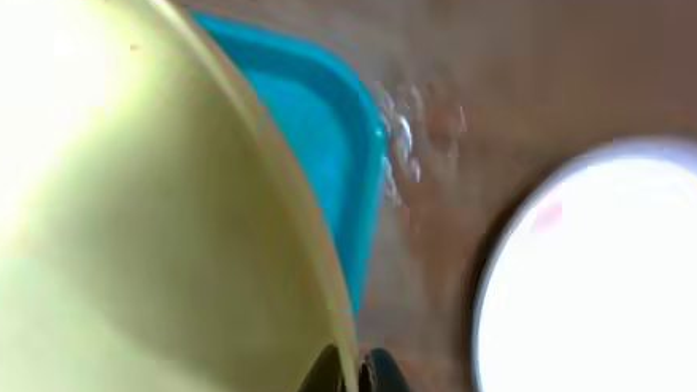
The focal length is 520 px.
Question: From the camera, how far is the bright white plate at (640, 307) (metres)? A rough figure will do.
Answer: Maybe 0.26 m.

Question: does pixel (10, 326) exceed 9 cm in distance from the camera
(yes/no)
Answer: yes

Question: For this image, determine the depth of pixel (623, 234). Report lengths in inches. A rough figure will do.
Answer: 10 in, roughly.

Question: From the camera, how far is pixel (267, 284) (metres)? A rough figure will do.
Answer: I'd say 0.10 m.

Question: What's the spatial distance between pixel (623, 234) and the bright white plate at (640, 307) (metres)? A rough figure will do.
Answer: I get 0.04 m.

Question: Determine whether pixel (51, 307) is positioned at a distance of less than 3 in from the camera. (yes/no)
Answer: no

